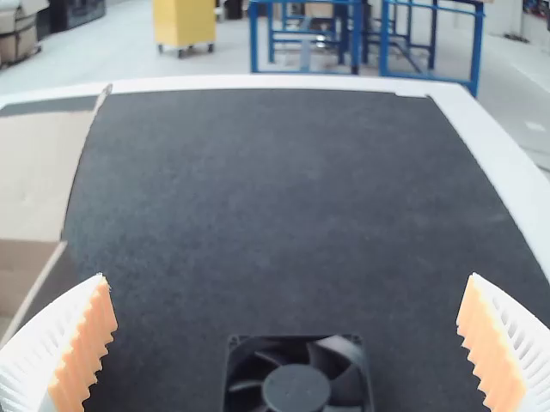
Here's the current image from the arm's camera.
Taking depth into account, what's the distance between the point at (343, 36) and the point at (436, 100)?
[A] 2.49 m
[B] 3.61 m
B

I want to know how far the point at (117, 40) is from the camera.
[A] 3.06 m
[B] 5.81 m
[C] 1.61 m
B

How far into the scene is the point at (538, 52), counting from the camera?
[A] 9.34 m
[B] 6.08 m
B

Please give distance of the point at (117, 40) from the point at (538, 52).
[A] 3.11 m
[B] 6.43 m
B

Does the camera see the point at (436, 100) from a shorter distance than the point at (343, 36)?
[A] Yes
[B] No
A

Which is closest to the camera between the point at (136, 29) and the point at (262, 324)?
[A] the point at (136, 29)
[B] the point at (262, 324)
B

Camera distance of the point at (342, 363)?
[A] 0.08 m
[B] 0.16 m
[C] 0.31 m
C

